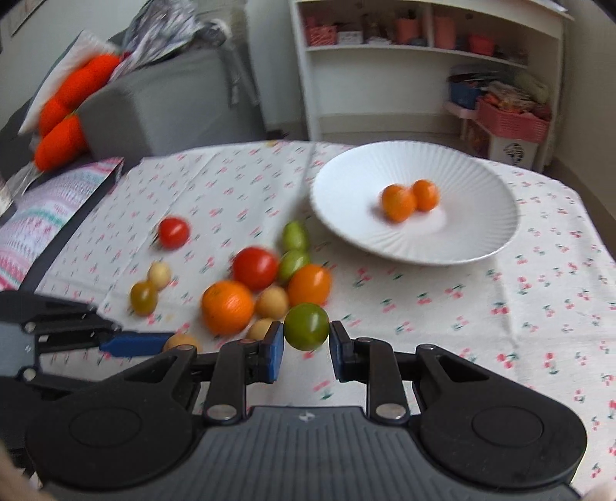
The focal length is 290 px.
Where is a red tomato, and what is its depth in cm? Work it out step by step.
Location: (255, 265)
Endpoints: (235, 255), (274, 279)
Size in pixels = √((274 - 235)² + (279 - 255)²) = 46 px
Actual size ≈ 3.8 cm
Distance from the camera = focal length × actual size / size in pixels = 290 × 3.8 / 46 = 24.0 cm
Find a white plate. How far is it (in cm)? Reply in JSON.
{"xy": [476, 220], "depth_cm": 24.5}
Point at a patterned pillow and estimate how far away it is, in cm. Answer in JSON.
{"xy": [71, 192], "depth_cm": 39.6}
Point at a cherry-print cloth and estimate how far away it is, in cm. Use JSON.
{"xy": [531, 312], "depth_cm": 18.4}
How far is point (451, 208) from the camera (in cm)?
27.8
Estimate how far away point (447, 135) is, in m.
1.186
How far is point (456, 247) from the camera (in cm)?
22.1
